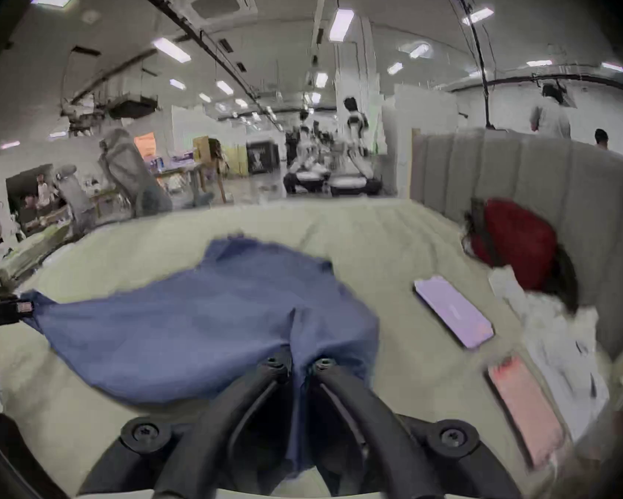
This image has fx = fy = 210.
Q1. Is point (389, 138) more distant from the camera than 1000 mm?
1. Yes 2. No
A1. 1.

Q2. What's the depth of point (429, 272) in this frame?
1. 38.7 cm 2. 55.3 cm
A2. 1.

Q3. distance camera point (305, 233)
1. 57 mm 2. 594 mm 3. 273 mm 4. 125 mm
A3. 2.

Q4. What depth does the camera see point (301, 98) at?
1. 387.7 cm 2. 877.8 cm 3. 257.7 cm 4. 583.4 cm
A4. 4.

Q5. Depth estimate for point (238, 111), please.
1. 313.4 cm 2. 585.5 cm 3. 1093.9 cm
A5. 2.

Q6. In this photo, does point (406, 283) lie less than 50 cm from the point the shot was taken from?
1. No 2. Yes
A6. 2.

